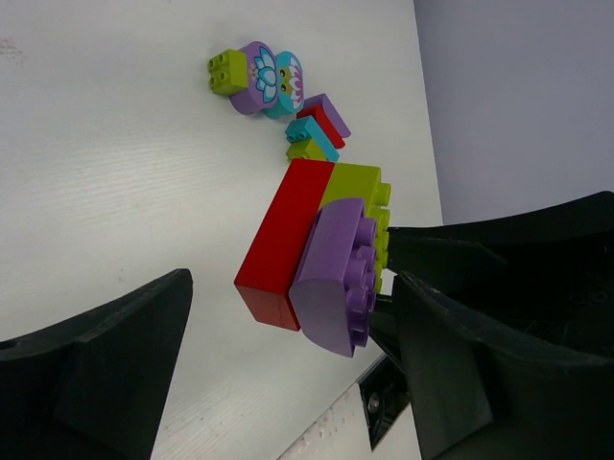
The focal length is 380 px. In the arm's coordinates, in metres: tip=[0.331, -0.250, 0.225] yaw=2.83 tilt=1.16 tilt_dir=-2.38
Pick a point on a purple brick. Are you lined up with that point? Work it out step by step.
Purple brick: pixel (333, 287)
Where the gripper would land if lowered vertically: (289, 278)
Offset right in the picture ~ -0.020 m (as if seen from straight overhead; perspective puts the point's pixel right of the landing spot)
Offset up in the picture ~ -0.001 m
Picture right, in the arm's axes = (cos(yaw), sin(yaw)) = (cos(2.83), sin(2.83)) = (-0.952, 0.307)
Picture up, in the arm's axes = (-sin(yaw), cos(yaw)) = (-0.307, -0.952)
Move = offset right * picture right + offset up * picture up = -0.020 * (-0.952, 0.307) + (-0.001) * (-0.307, -0.952) = (0.019, -0.005) m
Target = tip + move = (0.331, -0.250) + (0.019, -0.005) = (0.350, -0.255) m
Length of the move = sqrt(0.019**2 + (-0.005)**2) = 0.01965 m
Lined up (within 0.02 m)? 0.01965 < 0.02, so yes
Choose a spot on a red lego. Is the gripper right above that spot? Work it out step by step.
Red lego: pixel (265, 277)
Where the gripper would land if lowered vertically: (289, 278)
Offset right in the picture ~ -0.024 m
Offset up in the picture ~ 0.002 m
Picture right, in the arm's axes = (cos(yaw), sin(yaw)) = (cos(2.83), sin(2.83)) = (-0.952, 0.307)
Picture up, in the arm's axes = (-sin(yaw), cos(yaw)) = (-0.307, -0.952)
Move = offset right * picture right + offset up * picture up = -0.024 * (-0.952, 0.307) + 0.002 * (-0.307, -0.952) = (0.022, -0.009) m
Target = tip + move = (0.331, -0.250) + (0.022, -0.009) = (0.353, -0.259) m
Length of the move = sqrt(0.022**2 + (-0.009)**2) = 0.024 m
Lined up (within 0.02 m)? 0.024 >= 0.02, so no
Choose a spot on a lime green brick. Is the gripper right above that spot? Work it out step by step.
Lime green brick: pixel (228, 79)
Where the gripper would land if lowered vertically: (289, 278)
Offset right in the picture ~ 0.088 m (as if seen from straight overhead; perspective puts the point's pixel left of the landing spot)
Offset up in the picture ~ 0.167 m
Picture right, in the arm's axes = (cos(yaw), sin(yaw)) = (cos(2.83), sin(2.83)) = (-0.952, 0.307)
Picture up, in the arm's axes = (-sin(yaw), cos(yaw)) = (-0.307, -0.952)
Move = offset right * picture right + offset up * picture up = 0.088 * (-0.952, 0.307) + 0.167 * (-0.307, -0.952) = (-0.135, -0.132) m
Target = tip + move = (0.331, -0.250) + (-0.135, -0.132) = (0.196, -0.382) m
Length of the move = sqrt((-0.135)**2 + (-0.132)**2) = 0.189 m
Lined up (within 0.02 m)? 0.189 >= 0.02, so no
